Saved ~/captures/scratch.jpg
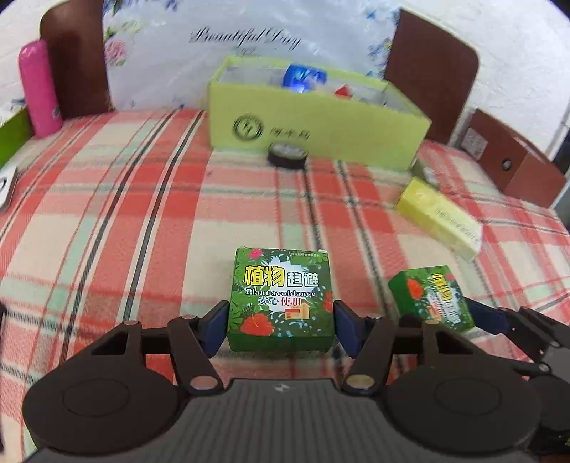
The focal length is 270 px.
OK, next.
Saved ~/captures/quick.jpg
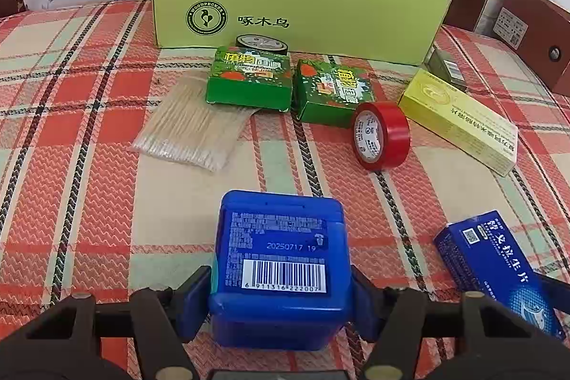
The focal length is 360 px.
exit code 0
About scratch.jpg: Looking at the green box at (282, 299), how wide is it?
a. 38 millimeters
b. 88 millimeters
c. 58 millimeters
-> c
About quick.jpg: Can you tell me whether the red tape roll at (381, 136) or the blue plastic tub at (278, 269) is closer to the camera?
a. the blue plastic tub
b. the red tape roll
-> a
